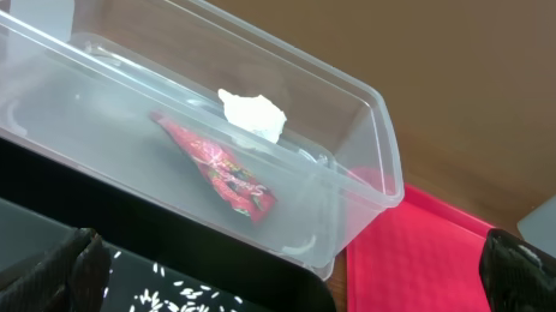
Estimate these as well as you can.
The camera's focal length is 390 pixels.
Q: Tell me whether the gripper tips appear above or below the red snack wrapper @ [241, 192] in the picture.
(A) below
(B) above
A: A
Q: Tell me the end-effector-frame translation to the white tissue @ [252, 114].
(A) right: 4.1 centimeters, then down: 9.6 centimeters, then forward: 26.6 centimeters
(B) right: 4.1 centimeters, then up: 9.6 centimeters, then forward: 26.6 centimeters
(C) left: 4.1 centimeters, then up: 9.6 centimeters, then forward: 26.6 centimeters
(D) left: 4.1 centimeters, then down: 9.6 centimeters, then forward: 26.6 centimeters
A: D
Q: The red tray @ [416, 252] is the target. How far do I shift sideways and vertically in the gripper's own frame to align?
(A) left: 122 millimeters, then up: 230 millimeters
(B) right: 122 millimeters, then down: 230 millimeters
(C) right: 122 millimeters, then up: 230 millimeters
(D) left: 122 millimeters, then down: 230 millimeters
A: B
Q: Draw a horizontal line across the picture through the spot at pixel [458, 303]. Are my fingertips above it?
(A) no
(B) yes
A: B
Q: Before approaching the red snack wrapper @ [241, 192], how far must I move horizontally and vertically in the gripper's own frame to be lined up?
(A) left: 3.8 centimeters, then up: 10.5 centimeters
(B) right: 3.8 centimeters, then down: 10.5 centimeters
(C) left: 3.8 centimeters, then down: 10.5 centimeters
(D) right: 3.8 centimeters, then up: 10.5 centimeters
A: C
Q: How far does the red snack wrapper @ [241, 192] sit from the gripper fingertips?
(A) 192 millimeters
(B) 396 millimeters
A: A
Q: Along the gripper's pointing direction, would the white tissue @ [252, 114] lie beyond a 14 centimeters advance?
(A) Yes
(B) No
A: A
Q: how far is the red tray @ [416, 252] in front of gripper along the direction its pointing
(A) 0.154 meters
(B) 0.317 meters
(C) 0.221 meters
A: C
